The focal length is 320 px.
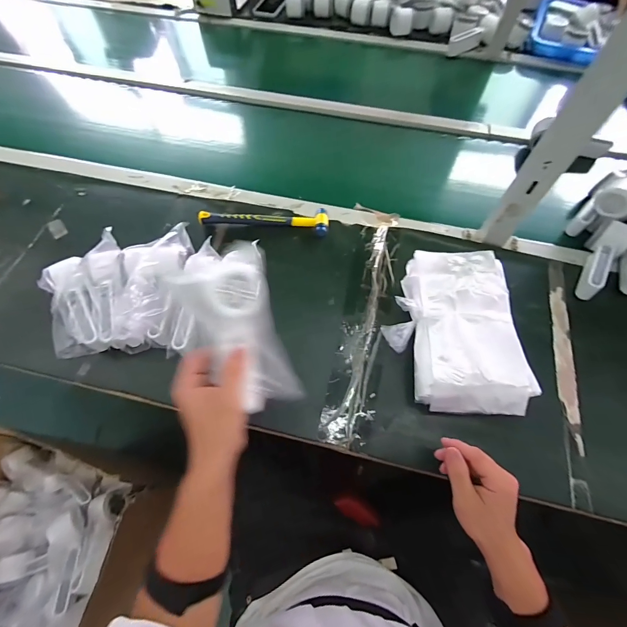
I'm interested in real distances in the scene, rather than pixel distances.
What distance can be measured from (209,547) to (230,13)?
4.345ft

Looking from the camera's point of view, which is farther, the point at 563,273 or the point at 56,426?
the point at 56,426

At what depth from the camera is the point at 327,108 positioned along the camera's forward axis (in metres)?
0.921

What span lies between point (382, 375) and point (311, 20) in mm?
1132

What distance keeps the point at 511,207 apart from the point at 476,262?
0.361 feet

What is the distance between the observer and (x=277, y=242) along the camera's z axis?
0.589 metres

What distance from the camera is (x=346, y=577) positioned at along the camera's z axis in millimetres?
474

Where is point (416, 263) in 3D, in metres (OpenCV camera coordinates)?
(0.164, -0.079, 0.515)

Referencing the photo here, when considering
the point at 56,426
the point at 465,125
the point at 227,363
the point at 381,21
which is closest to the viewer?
the point at 227,363

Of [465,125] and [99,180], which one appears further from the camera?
[465,125]

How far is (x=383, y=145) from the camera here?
3.063ft

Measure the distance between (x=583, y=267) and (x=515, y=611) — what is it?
53.8 cm

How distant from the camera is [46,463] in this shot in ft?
2.417

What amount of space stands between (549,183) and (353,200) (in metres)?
0.633

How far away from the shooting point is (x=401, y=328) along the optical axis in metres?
0.509

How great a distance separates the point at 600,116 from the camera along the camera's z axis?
0.372 meters

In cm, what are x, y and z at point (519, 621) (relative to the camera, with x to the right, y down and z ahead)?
(22.1, 33.0, 34.6)

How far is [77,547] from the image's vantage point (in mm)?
622

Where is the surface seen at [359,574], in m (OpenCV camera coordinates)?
(0.069, 0.386, 0.477)

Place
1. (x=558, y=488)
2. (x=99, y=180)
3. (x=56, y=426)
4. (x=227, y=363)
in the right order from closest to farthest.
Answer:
(x=227, y=363) → (x=558, y=488) → (x=99, y=180) → (x=56, y=426)

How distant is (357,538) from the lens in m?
0.523

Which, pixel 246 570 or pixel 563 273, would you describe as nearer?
pixel 246 570

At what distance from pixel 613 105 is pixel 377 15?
0.866m
